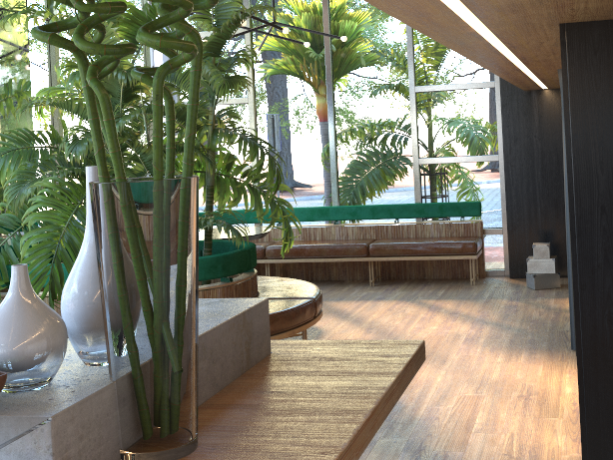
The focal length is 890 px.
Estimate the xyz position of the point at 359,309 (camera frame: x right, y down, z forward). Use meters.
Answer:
(0.51, 0.74, 8.43)

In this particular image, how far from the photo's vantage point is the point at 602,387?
3439 millimetres

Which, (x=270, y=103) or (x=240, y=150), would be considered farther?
(x=270, y=103)

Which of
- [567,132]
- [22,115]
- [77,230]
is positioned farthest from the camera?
[22,115]

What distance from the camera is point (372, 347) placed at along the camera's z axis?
2.46 metres

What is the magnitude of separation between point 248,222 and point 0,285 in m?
4.28

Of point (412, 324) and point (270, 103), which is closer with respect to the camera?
point (412, 324)

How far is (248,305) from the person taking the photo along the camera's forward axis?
7.80 feet

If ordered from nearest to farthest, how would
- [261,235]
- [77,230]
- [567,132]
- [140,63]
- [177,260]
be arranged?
[177,260], [567,132], [77,230], [261,235], [140,63]

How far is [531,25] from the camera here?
132 inches

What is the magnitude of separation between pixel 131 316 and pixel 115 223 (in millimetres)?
172

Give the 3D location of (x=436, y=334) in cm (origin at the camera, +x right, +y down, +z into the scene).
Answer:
(105, 84, 720)

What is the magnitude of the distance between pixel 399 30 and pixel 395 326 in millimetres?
3812

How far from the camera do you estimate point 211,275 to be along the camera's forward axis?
6325 mm

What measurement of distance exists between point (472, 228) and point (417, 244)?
0.73m

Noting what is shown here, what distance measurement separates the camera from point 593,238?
3.38 meters

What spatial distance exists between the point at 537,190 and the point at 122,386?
26.9 feet

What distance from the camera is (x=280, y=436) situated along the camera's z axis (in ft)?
5.90

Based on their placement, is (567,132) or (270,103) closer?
(567,132)

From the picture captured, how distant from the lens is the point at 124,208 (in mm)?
1622

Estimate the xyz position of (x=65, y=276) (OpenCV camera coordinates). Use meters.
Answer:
(-1.67, 0.31, 6.40)

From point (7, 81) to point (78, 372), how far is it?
608 cm

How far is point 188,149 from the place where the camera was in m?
1.71
